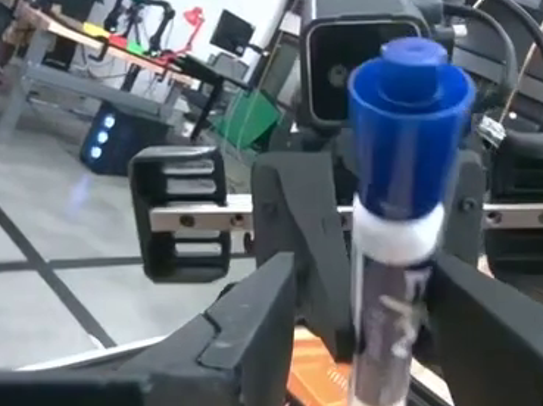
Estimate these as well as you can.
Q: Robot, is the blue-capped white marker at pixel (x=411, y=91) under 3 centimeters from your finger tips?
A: No.
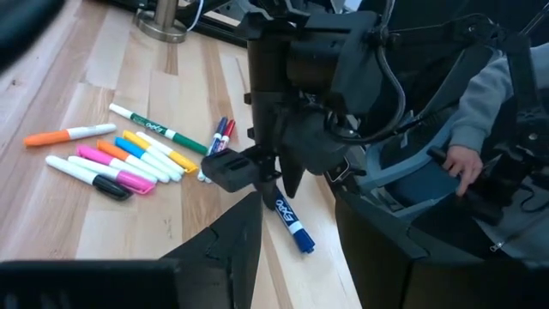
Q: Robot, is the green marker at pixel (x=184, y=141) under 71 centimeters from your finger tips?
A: Yes.
